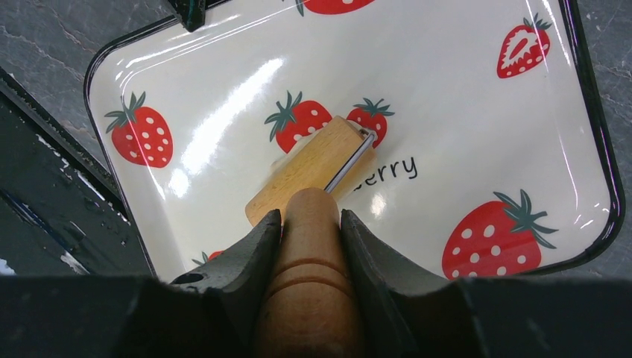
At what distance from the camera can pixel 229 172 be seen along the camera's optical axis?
261 mm

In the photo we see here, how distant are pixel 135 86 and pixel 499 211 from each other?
302mm

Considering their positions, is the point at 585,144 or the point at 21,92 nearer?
the point at 585,144

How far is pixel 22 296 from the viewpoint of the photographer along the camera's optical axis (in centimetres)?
3.3

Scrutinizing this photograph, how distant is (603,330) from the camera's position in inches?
1.20

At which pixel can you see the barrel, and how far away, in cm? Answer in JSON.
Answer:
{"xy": [307, 170], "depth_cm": 22.5}

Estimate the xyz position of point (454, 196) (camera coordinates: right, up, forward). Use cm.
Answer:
(10.7, -1.2, 24.5)

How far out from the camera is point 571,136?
9.07 inches

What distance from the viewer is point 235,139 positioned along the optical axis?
0.840 feet

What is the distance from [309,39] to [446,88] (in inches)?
4.23

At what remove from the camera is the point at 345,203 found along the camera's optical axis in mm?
255

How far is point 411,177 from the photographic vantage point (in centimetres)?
24.7

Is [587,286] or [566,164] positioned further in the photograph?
[566,164]

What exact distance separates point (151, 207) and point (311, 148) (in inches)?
5.77

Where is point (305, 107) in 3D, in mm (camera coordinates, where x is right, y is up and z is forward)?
(-7, 56, 247)

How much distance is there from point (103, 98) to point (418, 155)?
0.251 metres

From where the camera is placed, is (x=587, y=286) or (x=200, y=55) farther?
(x=200, y=55)

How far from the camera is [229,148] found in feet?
0.845
